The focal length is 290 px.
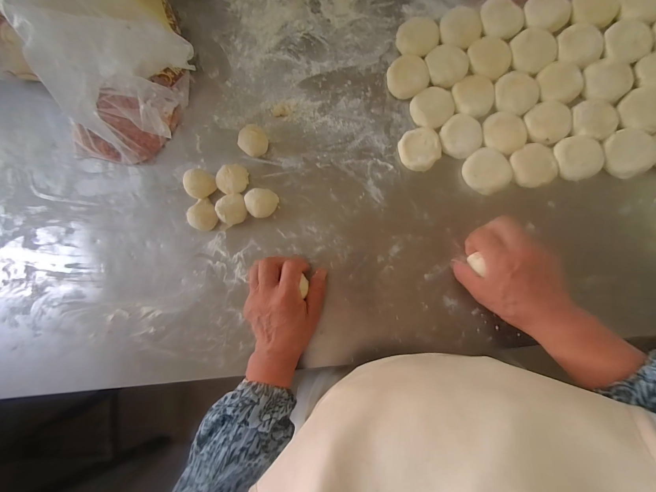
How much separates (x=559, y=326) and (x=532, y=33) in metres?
0.386

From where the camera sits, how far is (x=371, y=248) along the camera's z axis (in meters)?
0.421

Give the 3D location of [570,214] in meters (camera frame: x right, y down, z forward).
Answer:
(0.329, -0.043, 0.399)

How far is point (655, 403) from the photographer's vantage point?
0.247 metres

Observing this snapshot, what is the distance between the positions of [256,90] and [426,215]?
1.041 ft

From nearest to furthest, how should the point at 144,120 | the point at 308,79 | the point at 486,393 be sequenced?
the point at 486,393, the point at 144,120, the point at 308,79

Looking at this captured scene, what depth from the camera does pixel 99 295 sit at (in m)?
0.462

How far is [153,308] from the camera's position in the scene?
0.448 metres

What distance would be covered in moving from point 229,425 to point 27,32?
43.2 cm

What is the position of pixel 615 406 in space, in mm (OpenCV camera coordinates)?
(199, 111, 203)

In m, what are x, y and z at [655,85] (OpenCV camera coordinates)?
(0.428, -0.210, 0.385)

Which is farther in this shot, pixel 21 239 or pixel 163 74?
pixel 21 239

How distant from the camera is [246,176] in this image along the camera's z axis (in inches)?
16.98

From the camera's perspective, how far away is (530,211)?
404 mm

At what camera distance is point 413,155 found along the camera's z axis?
411 millimetres

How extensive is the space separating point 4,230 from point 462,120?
2.381 feet

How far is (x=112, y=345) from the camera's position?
445 millimetres

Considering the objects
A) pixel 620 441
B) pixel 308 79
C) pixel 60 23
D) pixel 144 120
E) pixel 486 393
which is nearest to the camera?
pixel 620 441

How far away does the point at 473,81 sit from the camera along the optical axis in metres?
0.412

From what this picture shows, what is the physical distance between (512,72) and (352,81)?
22.1 centimetres

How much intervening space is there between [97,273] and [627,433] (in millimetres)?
621

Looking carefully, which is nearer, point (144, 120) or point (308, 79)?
point (144, 120)

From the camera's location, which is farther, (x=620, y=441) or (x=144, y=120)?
(x=144, y=120)
